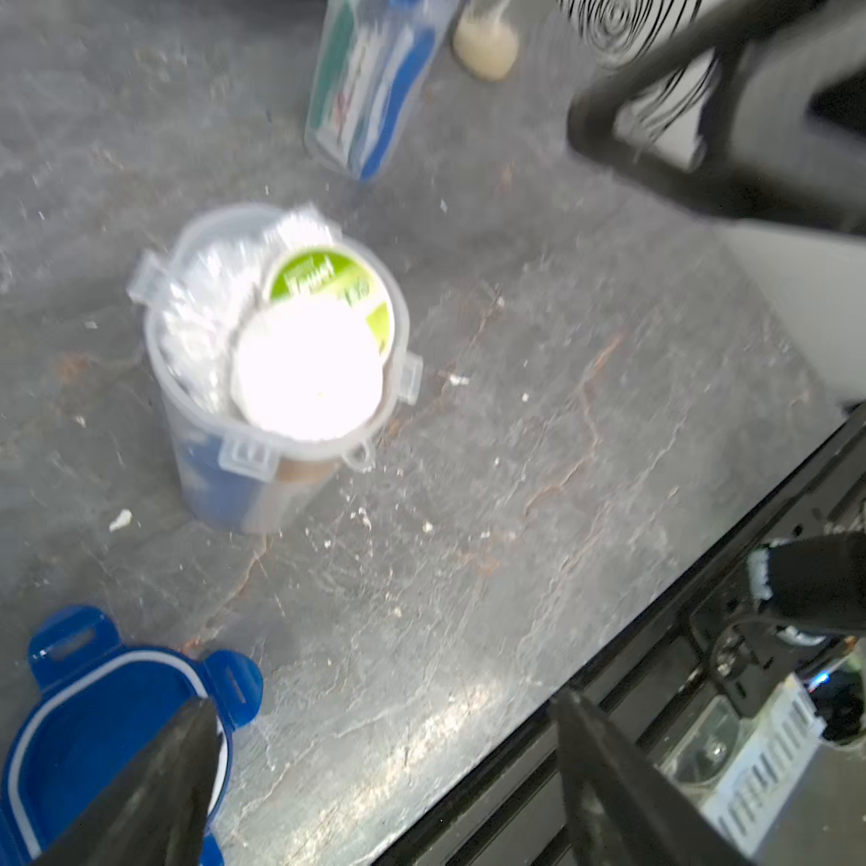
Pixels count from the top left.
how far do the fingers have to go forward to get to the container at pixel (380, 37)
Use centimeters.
29.0
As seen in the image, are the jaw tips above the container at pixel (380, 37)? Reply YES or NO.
NO
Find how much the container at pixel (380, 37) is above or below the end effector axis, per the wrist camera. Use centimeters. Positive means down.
-15.7
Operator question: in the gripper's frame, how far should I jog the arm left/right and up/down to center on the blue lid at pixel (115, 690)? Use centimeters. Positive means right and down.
(-11.6, 9.9)
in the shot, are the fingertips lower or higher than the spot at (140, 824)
higher
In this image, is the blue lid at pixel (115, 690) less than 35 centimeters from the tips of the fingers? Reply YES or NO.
YES
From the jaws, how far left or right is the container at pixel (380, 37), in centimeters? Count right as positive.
-0.1
